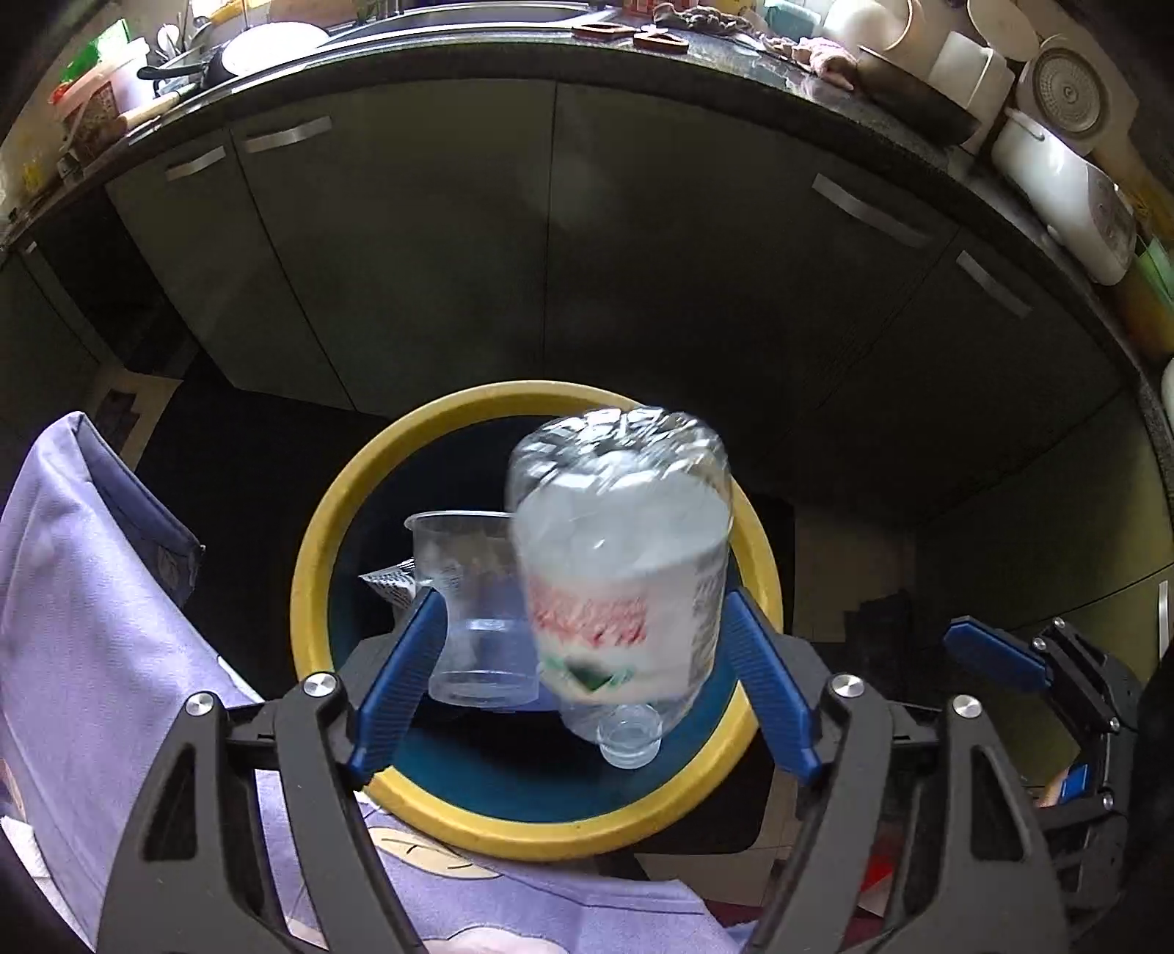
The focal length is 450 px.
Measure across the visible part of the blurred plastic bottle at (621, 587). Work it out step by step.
Real size ≈ 5.4 cm
Edges: (522, 587), (724, 587)
Size in pixels = 724 - 522 = 202 px
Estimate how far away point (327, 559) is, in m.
0.19
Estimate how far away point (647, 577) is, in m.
0.10
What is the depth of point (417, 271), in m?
0.50
